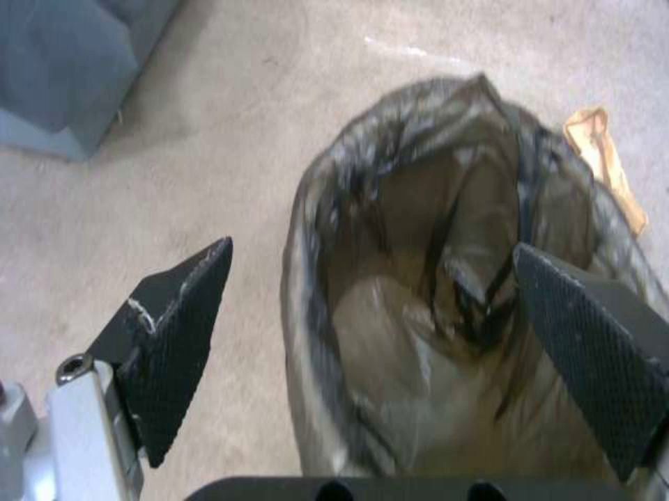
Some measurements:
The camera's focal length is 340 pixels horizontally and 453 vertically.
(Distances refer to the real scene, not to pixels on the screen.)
The straight-line distance between pixel (632, 46) and pixel (557, 39) is 18.5cm.
The straight-line distance between pixel (331, 362) and pixel (25, 262) is 49.0cm.
The straight-line distance between pixel (164, 183) and pixel (337, 120) is 30.0cm.
Measured from the camera, pixel (331, 362) is 18.4cm away.
The distance between the lens and pixel (557, 39) is 79.4cm.
The estimated depth of pixel (337, 120) from the camera is 62.0cm.
Looking through the camera, pixel (164, 183) is about 52.6cm away.
